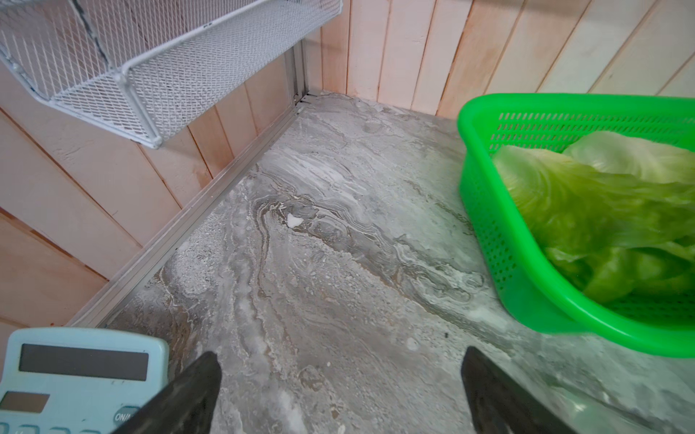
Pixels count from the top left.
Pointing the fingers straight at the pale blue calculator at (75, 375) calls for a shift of 18.7 cm to the left and 7.9 cm down.
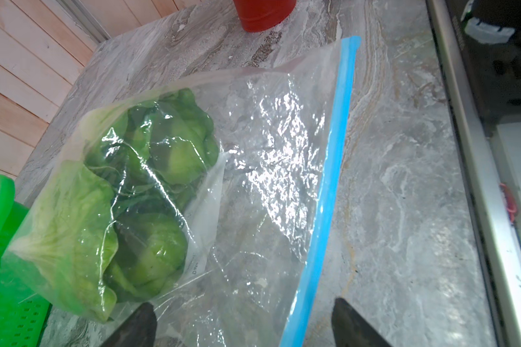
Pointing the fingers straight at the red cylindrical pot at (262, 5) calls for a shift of 2.6 cm to the right and 16.0 cm up.
